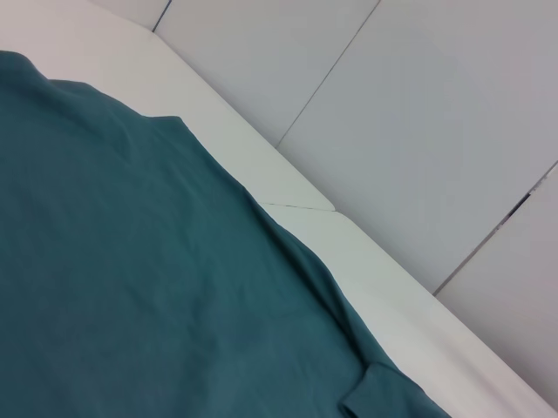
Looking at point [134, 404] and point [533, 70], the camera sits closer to point [134, 404].
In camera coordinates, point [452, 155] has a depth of 842 millimeters.
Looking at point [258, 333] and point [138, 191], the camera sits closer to point [258, 333].
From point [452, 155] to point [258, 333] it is 550 millimeters.
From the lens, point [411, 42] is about 877 millimeters away.
